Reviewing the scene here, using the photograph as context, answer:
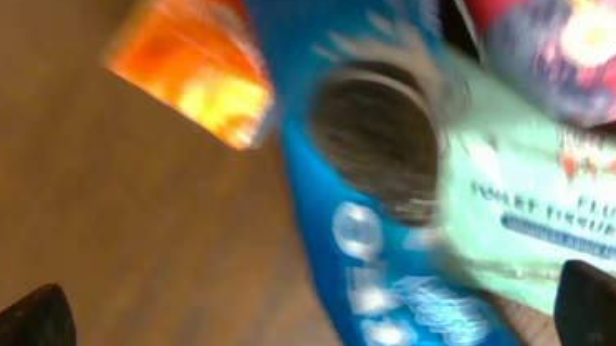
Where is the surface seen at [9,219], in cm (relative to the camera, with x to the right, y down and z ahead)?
(-11.9, 1.8, 21.2)

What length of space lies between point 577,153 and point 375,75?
0.058 m

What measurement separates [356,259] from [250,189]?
52 millimetres

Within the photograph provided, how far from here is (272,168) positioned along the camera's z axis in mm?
198

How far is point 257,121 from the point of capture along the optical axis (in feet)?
0.572

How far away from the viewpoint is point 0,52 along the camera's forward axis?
203mm

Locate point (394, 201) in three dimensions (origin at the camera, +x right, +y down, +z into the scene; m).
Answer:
(0.024, 0.008, 0.153)

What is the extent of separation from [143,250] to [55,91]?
0.230 feet

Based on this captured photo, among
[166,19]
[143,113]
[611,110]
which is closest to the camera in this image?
[611,110]

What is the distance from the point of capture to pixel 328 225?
16.9 cm

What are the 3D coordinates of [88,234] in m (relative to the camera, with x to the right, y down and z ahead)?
(-0.085, 0.023, 0.209)

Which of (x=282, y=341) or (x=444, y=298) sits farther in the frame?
(x=282, y=341)

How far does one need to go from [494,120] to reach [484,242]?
0.121 feet

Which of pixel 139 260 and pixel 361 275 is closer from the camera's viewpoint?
pixel 361 275

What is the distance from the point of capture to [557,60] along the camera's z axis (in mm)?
137

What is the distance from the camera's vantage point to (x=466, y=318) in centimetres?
17.0

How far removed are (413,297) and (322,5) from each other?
9.1cm

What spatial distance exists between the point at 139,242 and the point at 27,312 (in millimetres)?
127

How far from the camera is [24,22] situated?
7.90 inches

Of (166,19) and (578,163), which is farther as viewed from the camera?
(166,19)

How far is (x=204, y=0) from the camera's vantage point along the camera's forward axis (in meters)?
0.164

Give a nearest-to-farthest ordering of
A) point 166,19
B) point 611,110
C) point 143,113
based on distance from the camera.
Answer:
point 611,110 < point 166,19 < point 143,113

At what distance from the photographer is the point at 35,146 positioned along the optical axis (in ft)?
0.679
